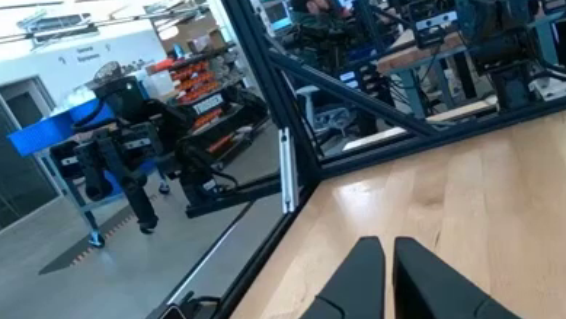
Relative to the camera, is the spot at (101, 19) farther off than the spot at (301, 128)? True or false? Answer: True
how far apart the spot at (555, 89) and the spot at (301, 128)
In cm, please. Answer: Around 40.7 cm
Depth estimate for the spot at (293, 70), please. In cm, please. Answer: Around 76.7 cm
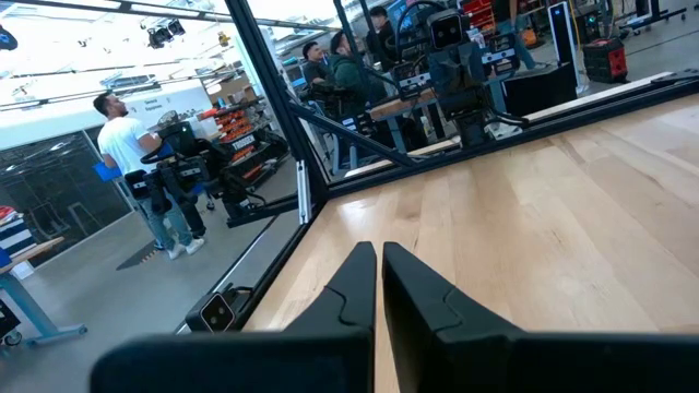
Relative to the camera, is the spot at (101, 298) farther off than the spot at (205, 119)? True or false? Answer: False
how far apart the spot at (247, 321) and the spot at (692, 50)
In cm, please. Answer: Around 451.3 cm
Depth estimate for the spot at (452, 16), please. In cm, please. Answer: Around 53.1 cm
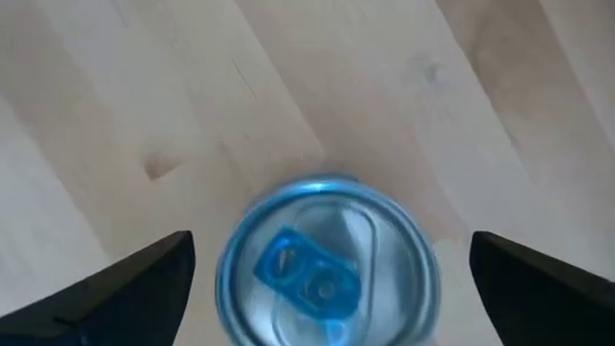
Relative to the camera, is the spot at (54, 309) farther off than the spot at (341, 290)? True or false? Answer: False
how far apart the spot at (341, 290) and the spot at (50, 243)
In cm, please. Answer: Around 17.6 cm
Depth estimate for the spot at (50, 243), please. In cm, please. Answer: Around 22.4 cm
